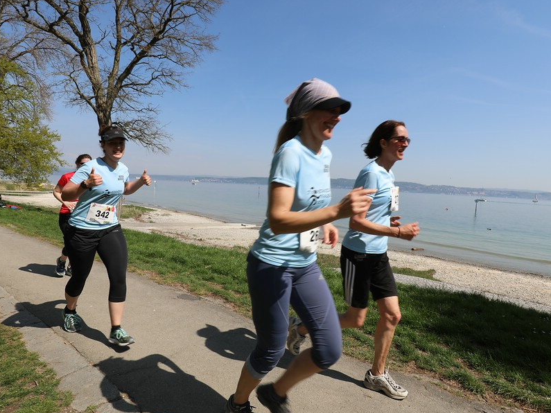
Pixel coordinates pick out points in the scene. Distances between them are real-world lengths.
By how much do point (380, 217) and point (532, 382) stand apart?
6.48 feet

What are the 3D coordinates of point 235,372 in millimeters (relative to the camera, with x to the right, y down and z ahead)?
(-349, 1424, 3059)

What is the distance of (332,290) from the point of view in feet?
19.7

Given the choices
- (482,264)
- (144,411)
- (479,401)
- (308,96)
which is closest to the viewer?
(308,96)

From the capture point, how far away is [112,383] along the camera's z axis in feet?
8.78

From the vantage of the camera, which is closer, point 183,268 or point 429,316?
point 429,316

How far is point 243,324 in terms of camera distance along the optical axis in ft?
13.7

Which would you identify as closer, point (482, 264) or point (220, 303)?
point (220, 303)

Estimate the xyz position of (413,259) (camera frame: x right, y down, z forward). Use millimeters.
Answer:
(6329, 2431, 16660)

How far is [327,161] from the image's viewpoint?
2163 millimetres

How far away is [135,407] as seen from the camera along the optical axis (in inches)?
95.7

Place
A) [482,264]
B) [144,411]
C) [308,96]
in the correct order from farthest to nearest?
[482,264] → [144,411] → [308,96]

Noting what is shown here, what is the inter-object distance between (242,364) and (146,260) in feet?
14.7

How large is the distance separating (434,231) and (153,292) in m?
32.2

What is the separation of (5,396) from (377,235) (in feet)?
9.56

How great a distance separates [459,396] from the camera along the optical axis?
2956mm

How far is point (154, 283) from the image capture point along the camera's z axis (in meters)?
5.56

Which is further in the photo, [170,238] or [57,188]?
[170,238]

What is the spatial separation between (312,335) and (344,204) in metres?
0.89

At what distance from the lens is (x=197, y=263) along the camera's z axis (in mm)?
6958

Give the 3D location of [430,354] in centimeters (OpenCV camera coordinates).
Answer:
(156, 149, 368)

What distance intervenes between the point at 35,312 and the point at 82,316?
0.54m

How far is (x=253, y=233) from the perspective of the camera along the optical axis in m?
20.6
